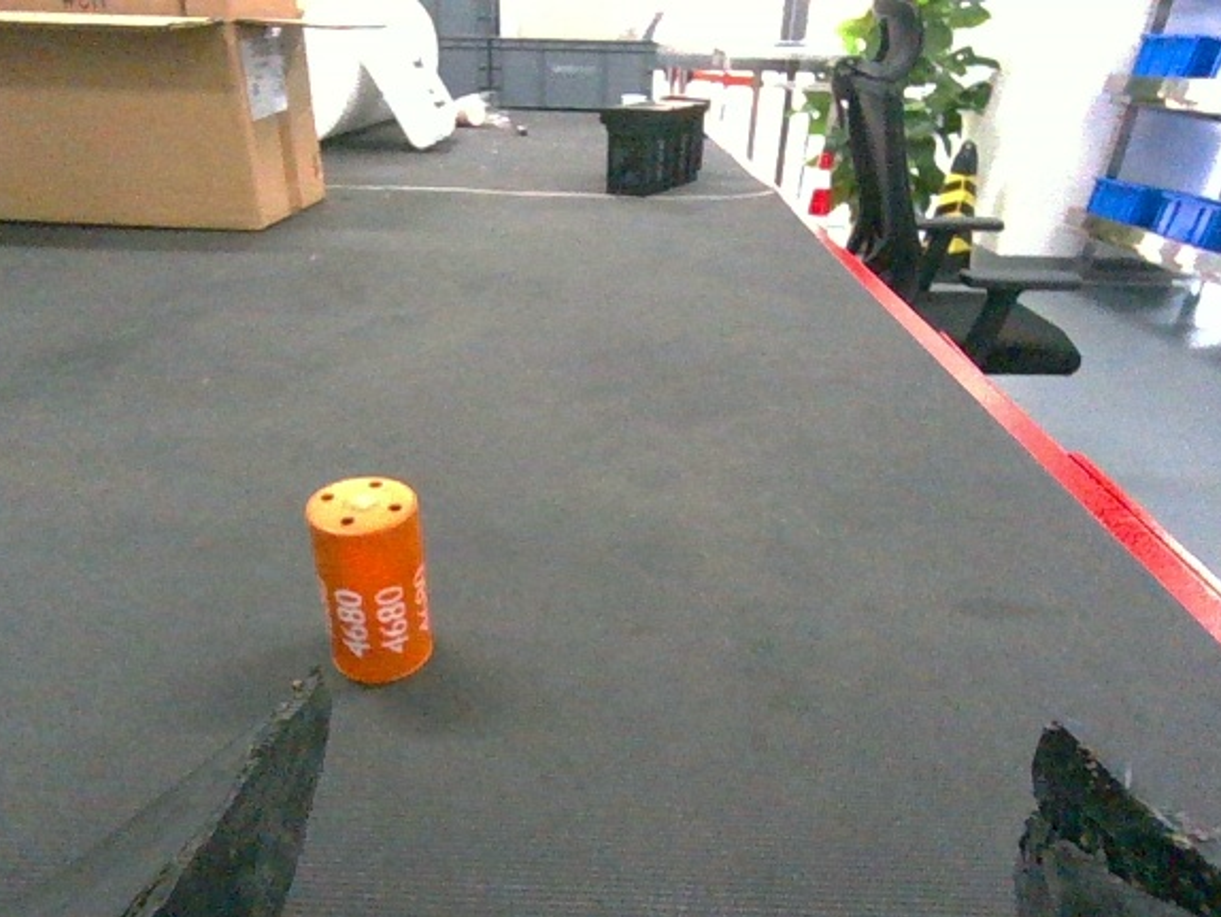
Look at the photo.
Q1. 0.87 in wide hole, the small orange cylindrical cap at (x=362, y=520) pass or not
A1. no

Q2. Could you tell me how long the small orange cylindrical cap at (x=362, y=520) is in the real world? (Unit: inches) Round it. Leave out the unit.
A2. 3

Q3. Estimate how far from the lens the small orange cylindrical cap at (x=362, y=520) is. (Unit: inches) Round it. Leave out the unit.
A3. 13

